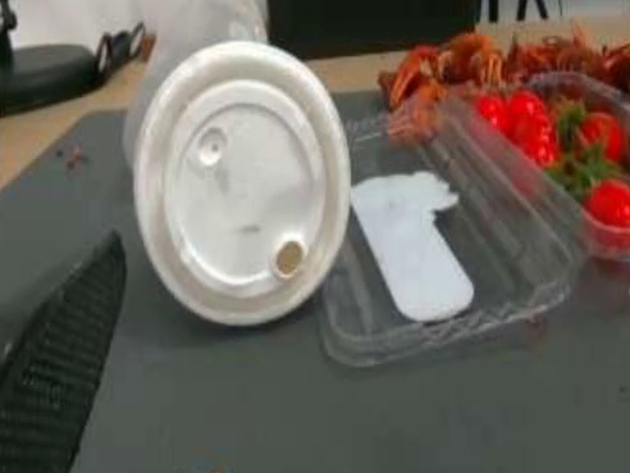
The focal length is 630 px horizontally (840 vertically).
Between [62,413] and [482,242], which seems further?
[482,242]

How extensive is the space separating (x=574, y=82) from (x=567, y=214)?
0.17 m

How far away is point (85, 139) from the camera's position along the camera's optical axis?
1.761 ft

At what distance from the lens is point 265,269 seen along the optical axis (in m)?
0.27

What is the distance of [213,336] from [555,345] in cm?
14.4

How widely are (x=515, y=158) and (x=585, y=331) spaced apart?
0.274 feet

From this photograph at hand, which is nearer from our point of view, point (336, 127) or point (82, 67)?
point (336, 127)

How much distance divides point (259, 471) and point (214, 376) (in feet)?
0.17

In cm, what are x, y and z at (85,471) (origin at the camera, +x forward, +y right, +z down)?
(22.1, -8.0, 6.1)

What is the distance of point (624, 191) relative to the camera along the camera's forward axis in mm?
283

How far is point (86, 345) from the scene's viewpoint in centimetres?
10.1

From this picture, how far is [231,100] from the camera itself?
0.827 feet

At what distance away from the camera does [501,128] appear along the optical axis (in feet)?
1.25

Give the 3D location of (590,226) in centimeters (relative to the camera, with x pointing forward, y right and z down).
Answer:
(25.8, 11.6, -0.3)

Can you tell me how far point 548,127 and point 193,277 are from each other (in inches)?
8.49

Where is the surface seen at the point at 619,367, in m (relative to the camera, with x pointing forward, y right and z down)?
(0.238, 0.116, 0.037)

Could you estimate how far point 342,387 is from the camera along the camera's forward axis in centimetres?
24.3

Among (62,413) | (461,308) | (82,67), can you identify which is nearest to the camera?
(62,413)

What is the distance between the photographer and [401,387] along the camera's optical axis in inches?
9.46

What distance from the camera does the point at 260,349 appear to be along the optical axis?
267 millimetres

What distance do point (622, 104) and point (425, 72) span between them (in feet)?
0.53

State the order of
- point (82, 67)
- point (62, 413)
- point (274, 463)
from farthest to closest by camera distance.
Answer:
point (82, 67), point (274, 463), point (62, 413)
